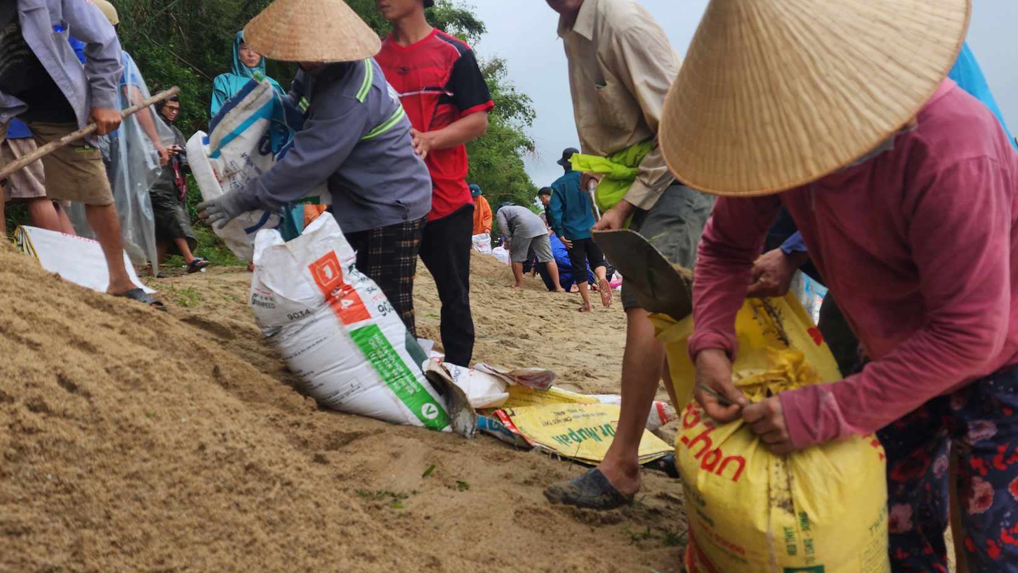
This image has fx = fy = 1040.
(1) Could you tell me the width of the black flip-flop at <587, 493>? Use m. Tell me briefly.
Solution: The black flip-flop at <587, 493>: about 0.09 m.
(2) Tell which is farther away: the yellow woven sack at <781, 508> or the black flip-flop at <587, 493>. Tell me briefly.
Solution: The black flip-flop is deeper.
